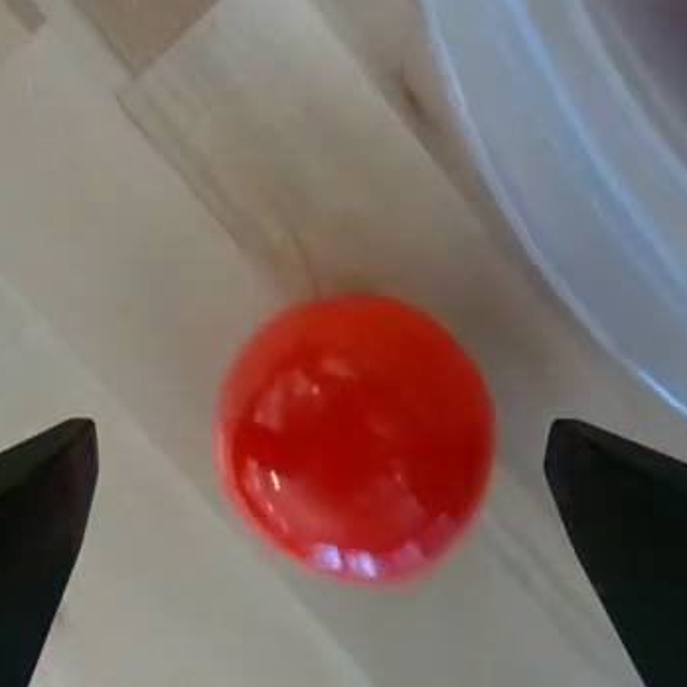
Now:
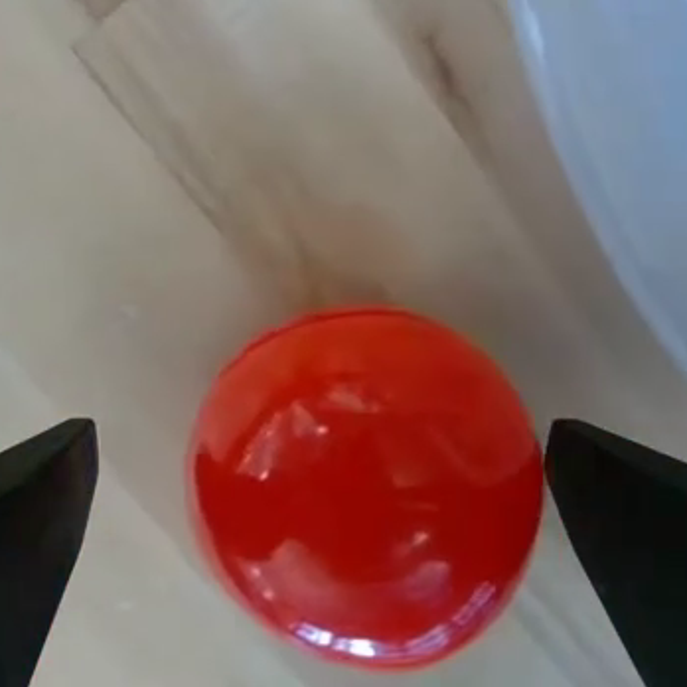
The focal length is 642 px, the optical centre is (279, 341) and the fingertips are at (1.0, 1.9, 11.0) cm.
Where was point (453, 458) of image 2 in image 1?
[420, 412]
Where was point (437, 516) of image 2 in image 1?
[409, 457]
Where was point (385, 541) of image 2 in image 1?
[365, 477]
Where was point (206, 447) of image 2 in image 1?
[222, 406]
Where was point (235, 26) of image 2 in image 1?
[244, 74]
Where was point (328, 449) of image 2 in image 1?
[323, 405]
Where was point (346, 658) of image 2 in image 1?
[340, 574]
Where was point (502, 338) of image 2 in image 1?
[466, 314]
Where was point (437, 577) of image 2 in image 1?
[406, 506]
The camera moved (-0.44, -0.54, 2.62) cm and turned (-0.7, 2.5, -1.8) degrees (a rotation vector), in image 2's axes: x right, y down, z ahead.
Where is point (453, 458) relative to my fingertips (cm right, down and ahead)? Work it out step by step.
In image 1: (420, 412)
Lens distortion: small
Without the rotation = (420, 412) rotated by (0.7, -2.5, 1.8) degrees = (389, 407)
Parallax in x = 389 - 453 = -64 px
Pixels from centre = 389 - 279 = 110 px
Depth = (focal length * move right - pixels from centre * move ahead) / parallax = (642 * (-0.44) - 110 * 2.62) / (-64) = (-282.48 - 288.2) / (-64) = -570.68 / (-64) = 8.9 cm
Right of the camera = (x - centre x) * depth / focal length = (453 - 279) * 8.9 / 642 = 2.4 cm
Down from the camera = (y - centre y) * depth / focal length = (458 - 341) * 8.9 / 642 = 1.6 cm
Offset = (right, down, depth) - fingertips = (2.4, 1.6, 8.9) - (1.0, 1.9, 11.0) = (1.4, -0.3, -2.1) cm
Would the fingertips close on that exact spot? yes
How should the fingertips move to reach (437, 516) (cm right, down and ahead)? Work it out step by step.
In image 1: (409, 457)
Lens distortion: small
Without the rotation = (409, 457) rotated by (0.7, -2.5, 1.8) degrees = (376, 452)
Parallax in y = 452 - 516 = -64 px
Pixels from centre = 452 - 341 = 111 px
Depth = (focal length * move down - pixels from centre * move ahead) / parallax = (642 * (-0.54) - 111 * 2.62) / (-64) = (-346.68 - 290.82) / (-64) = -637.5 / (-64) = 10.0 cm
Right of the camera = (x - centre x) * depth / focal length = (437 - 279) * 10.0 / 642 = 2.5 cm
Down from the camera = (y - centre y) * depth / focal length = (516 - 341) * 10.0 / 642 = 2.7 cm
Offset = (right, down, depth) - fingertips = (2.5, 2.7, 10.0) - (1.0, 1.9, 11.0) = (1.5, 0.8, -1.0) cm
Would the fingertips close on that exact spot? yes
